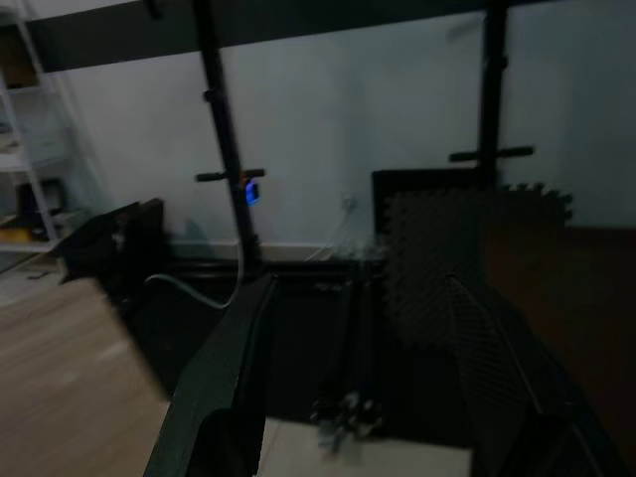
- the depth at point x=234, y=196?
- 1335 mm
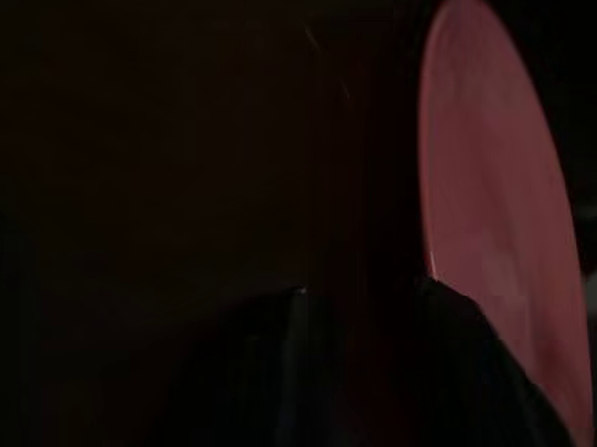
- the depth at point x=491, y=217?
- 227 mm
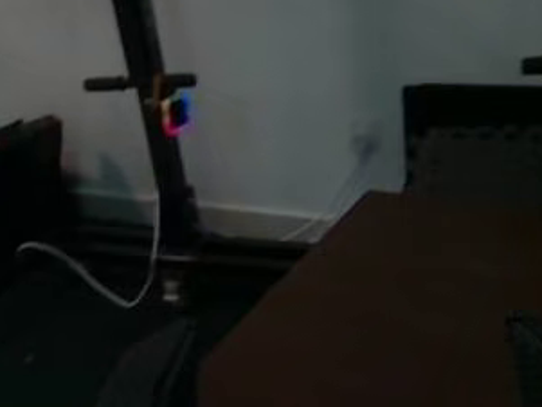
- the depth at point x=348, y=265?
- 472 mm
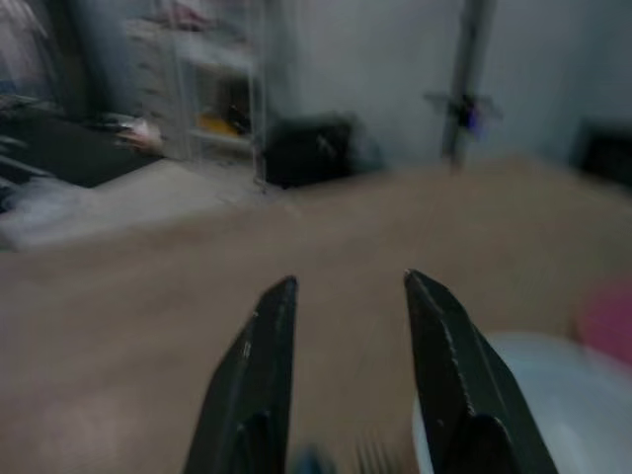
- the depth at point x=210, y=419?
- 67 mm
